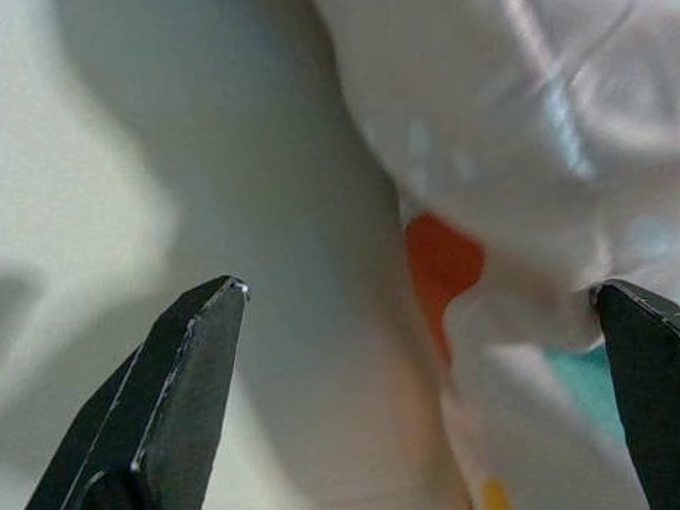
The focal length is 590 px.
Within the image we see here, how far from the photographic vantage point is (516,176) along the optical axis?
0.103 metres

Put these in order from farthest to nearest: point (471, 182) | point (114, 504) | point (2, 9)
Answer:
point (2, 9)
point (471, 182)
point (114, 504)

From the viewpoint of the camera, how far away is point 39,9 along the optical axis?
0.521ft

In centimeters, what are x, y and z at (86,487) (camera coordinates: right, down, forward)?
(-2.8, 2.5, 6.9)

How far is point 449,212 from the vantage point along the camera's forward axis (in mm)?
123

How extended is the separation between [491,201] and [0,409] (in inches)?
5.01

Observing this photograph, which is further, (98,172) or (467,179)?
(98,172)

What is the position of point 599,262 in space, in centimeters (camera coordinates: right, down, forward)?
(4.6, 0.1, 10.2)

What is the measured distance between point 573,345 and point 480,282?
2.4cm

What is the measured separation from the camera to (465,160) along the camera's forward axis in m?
0.111

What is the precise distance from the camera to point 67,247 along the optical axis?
0.157 meters

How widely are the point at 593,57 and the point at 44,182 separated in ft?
0.436

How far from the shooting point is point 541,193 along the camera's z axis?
0.102 m

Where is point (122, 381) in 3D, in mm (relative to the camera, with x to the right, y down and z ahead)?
(-28, 16, 80)

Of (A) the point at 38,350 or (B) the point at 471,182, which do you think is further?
(A) the point at 38,350

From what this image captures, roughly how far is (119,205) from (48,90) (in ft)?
0.113

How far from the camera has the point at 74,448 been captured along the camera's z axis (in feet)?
0.239

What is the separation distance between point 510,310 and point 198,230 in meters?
0.095

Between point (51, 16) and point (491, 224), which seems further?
point (51, 16)

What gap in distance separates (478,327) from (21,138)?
0.122 metres

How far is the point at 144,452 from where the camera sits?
72mm

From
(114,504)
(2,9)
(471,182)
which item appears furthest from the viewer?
(2,9)

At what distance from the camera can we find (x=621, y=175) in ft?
0.311
